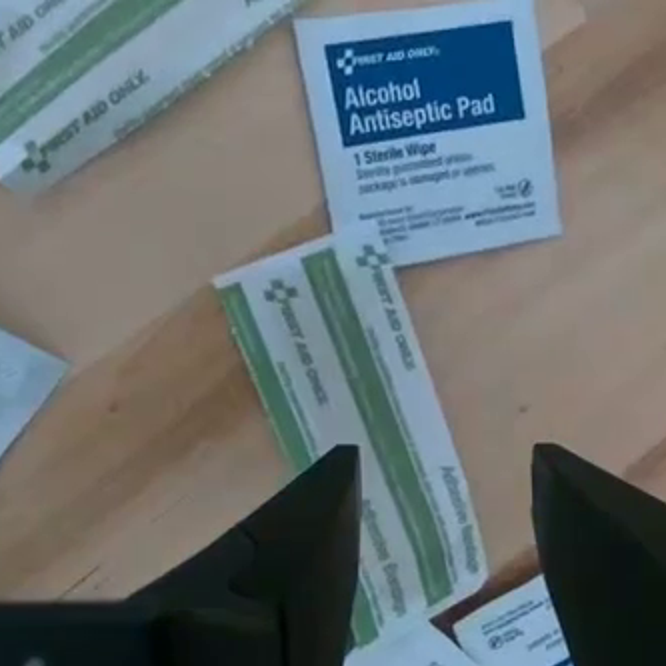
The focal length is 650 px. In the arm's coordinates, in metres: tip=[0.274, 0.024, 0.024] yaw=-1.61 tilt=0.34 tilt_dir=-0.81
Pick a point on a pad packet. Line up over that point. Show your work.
Pad packet: at (427, 125)
Spot straight below the gripper: (400, 437)
Error right in the picture ≈ 0.005 m
Error up in the picture ≈ 0.065 m
Picture right, in the arm's axes = (cos(yaw), sin(yaw)) = (cos(-1.61), sin(-1.61)) = (-0.039, -0.999)
Picture up, in the arm's axes = (-sin(yaw), cos(yaw)) = (0.999, -0.039)
Move = error right × picture right + error up × picture up = 0.005 × (-0.039, -0.999) + 0.065 × (0.999, -0.039) = (0.065, -0.008) m
New position = tip + move = (0.274, 0.024) + (0.065, -0.008) = (0.339, 0.016) m
Distance to move = √(0.065² + (-0.008)²) = 0.065 m
Lined up before the move (within 0.02 m)? 0.065 ≥ 0.02, so no
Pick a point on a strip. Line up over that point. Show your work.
Strip: at (357, 409)
Spot straight below the gripper: (400, 437)
Error right in the picture ≈ -0.009 m
Error up in the picture ≈ 0.007 m
Picture right, in the arm's axes = (cos(yaw), sin(yaw)) = (cos(-1.61), sin(-1.61)) = (-0.039, -0.999)
Picture up, in the arm's axes = (-sin(yaw), cos(yaw)) = (0.999, -0.039)
Move = error right × picture right + error up × picture up = -0.009 × (-0.039, -0.999) + 0.007 × (0.999, -0.039) = (0.007, 0.009) m
New position = tip + move = (0.274, 0.024) + (0.007, 0.009) = (0.281, 0.033) m
Distance to move = √(0.007² + 0.009²) = 0.011 m
Lined up before the move (within 0.02 m)? 0.011 < 0.02, so yes
